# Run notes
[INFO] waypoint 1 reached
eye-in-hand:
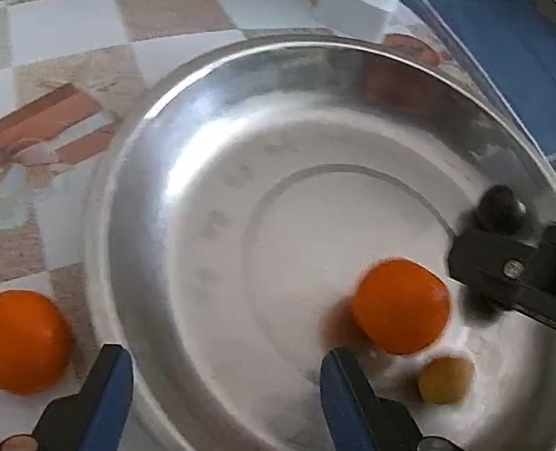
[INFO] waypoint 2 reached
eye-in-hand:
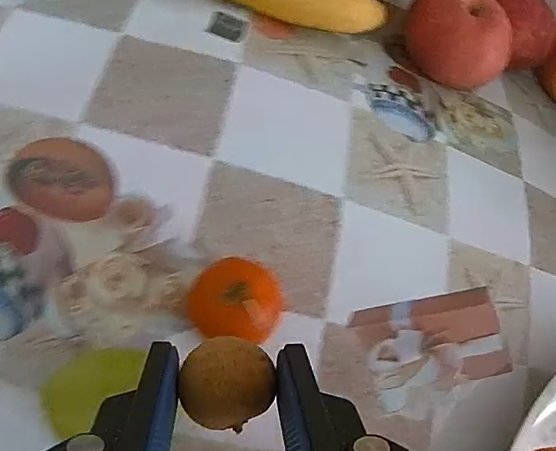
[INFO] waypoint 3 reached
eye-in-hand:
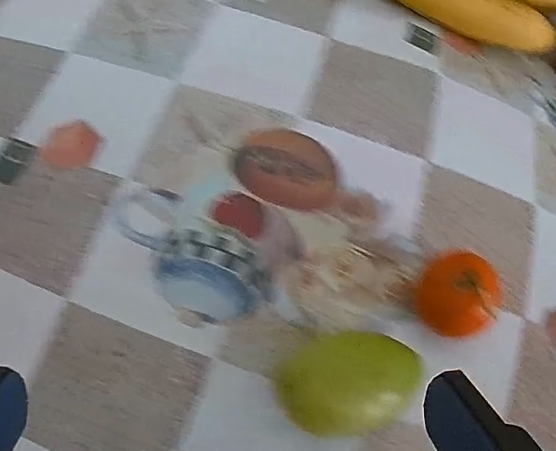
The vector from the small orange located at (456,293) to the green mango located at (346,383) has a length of 0.059 m.
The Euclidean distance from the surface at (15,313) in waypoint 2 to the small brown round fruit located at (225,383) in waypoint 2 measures 0.111 m.
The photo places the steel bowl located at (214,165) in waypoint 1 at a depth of 0.218 m.
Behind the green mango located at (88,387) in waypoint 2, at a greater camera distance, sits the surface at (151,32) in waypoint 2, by 0.099 m.
